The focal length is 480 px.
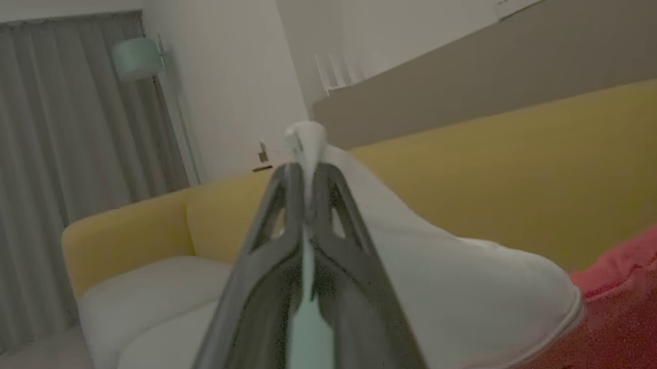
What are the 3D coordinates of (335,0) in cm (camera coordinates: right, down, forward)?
(2.8, -76.7, 190.9)

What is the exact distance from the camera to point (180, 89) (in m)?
3.036

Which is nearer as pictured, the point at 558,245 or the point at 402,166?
the point at 558,245

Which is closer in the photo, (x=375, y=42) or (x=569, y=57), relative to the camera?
(x=569, y=57)

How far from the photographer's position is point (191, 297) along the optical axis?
4.867 feet

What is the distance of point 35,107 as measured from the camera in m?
2.919

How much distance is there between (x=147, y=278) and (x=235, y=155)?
2.745 ft

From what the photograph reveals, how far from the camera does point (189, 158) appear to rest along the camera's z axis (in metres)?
3.245

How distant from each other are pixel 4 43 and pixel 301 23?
224.2 cm

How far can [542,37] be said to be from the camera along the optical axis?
1.001m

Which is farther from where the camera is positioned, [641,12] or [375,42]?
[375,42]

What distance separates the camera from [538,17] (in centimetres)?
99.6

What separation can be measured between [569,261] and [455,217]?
222 millimetres

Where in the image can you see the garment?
[616, 336]

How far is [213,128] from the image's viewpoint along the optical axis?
270.6cm

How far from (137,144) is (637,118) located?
3145 mm

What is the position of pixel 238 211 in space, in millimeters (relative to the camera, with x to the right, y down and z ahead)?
(-349, 102, 1826)

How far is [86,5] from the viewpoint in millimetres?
3058
